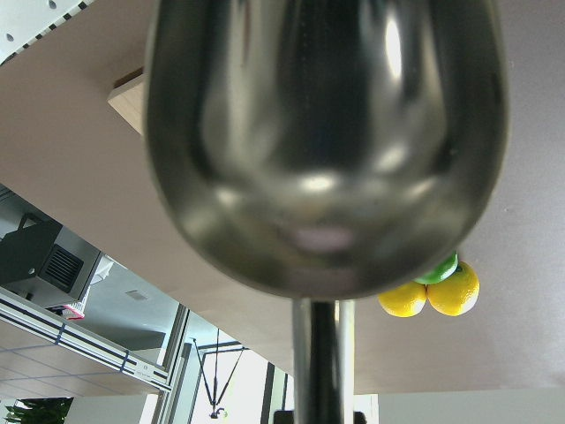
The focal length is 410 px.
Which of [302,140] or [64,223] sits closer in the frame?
[302,140]

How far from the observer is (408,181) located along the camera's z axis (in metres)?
0.098

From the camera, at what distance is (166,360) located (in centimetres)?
149.5

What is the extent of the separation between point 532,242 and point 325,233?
1.680 feet

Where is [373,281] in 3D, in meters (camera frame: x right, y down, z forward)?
(0.022, 0.017, 0.099)

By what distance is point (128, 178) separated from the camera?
0.492 meters

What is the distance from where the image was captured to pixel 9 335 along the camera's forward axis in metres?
1.112

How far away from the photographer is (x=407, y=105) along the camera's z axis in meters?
0.093

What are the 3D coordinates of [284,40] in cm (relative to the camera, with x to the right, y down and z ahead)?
(0.0, -3.5, 8.3)

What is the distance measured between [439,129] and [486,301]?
2.035ft

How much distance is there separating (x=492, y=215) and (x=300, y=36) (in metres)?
0.461

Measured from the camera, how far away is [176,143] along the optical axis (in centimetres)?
10.2

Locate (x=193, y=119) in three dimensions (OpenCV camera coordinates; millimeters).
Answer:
(-21, -22, 97)

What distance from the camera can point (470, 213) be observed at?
0.376ft

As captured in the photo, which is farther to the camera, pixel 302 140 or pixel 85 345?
pixel 85 345

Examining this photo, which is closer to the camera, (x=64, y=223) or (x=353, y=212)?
(x=353, y=212)

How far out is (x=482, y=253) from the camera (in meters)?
0.535

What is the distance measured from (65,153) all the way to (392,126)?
1.538 ft

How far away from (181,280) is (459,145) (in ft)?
2.039

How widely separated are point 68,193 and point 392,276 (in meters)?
0.522

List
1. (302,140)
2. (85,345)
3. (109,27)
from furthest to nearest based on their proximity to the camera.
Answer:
(85,345)
(109,27)
(302,140)

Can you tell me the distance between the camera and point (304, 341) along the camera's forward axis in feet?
0.319

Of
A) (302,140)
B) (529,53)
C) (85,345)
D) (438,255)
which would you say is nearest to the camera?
(302,140)
